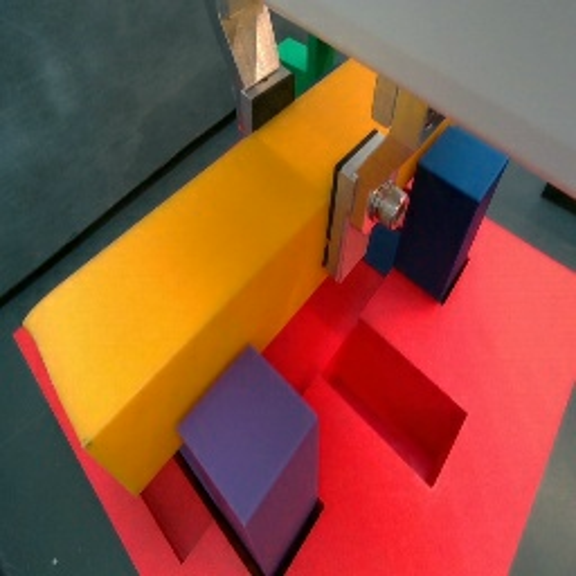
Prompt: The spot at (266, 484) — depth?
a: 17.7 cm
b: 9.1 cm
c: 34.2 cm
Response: b

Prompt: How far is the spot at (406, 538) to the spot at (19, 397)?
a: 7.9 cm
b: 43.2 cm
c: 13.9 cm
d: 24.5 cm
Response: d

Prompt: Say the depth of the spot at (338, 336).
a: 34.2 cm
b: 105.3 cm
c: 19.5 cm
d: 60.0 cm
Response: c

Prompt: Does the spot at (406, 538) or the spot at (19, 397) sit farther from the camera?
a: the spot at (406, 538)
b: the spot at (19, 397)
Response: b

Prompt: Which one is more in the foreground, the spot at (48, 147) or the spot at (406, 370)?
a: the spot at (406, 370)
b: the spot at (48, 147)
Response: a

